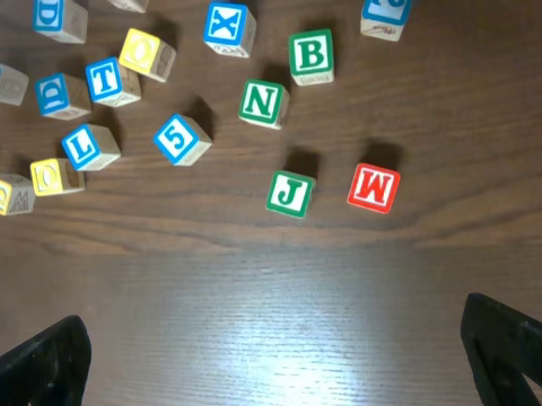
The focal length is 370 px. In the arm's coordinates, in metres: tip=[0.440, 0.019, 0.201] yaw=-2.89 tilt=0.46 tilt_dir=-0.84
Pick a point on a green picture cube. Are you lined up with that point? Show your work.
Green picture cube: at (293, 186)
Spot straight below the gripper: (321, 238)
Error right in the picture ≈ -0.019 m
Error up in the picture ≈ 0.041 m
Picture right, in the arm's axes = (cos(yaw), sin(yaw)) = (cos(-2.89), sin(-2.89)) = (-0.969, -0.249)
Picture up, in the arm's axes = (-sin(yaw), cos(yaw)) = (0.249, -0.969)
Move = error right × picture right + error up × picture up = -0.019 × (-0.969, -0.249) + 0.041 × (0.249, -0.969) = (0.029, -0.035) m
New position = tip + move = (0.440, 0.019) + (0.029, -0.035) = (0.469, -0.016) m
Length of the move = √(0.029² + (-0.035)²) = 0.045 m
Lined up (within 0.02 m)? 0.045 ≥ 0.02, so no
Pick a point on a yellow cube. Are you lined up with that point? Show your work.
Yellow cube: at (147, 58)
Spot straight below the gripper: (321, 238)
Error right in the picture ≈ -0.135 m
Error up in the picture ≈ 0.143 m
Picture right, in the arm's axes = (cos(yaw), sin(yaw)) = (cos(-2.89), sin(-2.89)) = (-0.969, -0.249)
Picture up, in the arm's axes = (-sin(yaw), cos(yaw)) = (0.249, -0.969)
Move = error right × picture right + error up × picture up = -0.135 × (-0.969, -0.249) + 0.143 × (0.249, -0.969) = (0.166, -0.105) m
New position = tip + move = (0.440, 0.019) + (0.166, -0.105) = (0.606, -0.086) m
Length of the move = √(0.166² + (-0.105)²) = 0.196 m
Lined up (within 0.02 m)? 0.196 ≥ 0.02, so no
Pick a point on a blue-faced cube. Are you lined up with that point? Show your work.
Blue-faced cube: at (229, 29)
Spot straight below the gripper: (321, 238)
Error right in the picture ≈ -0.066 m
Error up in the picture ≈ 0.158 m
Picture right, in the arm's axes = (cos(yaw), sin(yaw)) = (cos(-2.89), sin(-2.89)) = (-0.969, -0.249)
Picture up, in the arm's axes = (-sin(yaw), cos(yaw)) = (0.249, -0.969)
Move = error right × picture right + error up × picture up = -0.066 × (-0.969, -0.249) + 0.158 × (0.249, -0.969) = (0.103, -0.137) m
New position = tip + move = (0.440, 0.019) + (0.103, -0.137) = (0.543, -0.118) m
Length of the move = √(0.103² + (-0.137)²) = 0.171 m
Lined up (within 0.02 m)? 0.171 ≥ 0.02, so no
